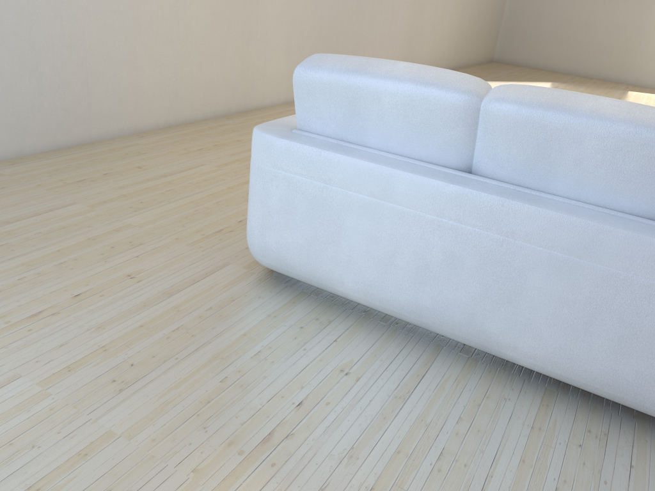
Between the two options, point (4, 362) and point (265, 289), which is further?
point (265, 289)

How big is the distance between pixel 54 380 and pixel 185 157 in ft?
6.92

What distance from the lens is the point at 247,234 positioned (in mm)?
2145

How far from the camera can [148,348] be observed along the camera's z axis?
67.5 inches

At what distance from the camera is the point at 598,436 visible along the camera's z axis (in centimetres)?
159

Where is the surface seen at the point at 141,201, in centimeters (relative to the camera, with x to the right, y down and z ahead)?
(-90, -22, 274)

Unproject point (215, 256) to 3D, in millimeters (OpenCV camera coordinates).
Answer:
(-457, 43, 2310)

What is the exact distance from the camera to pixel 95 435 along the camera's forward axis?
138 cm

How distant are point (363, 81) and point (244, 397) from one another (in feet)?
3.31

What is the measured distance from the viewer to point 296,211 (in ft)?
6.43

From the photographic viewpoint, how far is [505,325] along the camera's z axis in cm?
171

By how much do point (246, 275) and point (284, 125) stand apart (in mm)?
589

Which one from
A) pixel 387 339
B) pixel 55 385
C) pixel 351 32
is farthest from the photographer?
pixel 351 32

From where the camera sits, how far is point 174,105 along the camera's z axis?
4.02 metres

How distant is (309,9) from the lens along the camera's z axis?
513cm

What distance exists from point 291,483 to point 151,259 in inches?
47.2

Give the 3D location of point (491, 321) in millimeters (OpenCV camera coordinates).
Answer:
(499, 230, 1725)

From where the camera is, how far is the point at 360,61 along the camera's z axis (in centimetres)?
183

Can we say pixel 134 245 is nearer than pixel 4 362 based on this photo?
No

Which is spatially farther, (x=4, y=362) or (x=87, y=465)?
(x=4, y=362)

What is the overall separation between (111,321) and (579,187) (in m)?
1.47

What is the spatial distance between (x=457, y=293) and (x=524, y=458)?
50 centimetres

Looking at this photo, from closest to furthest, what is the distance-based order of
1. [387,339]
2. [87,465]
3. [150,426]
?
[87,465]
[150,426]
[387,339]
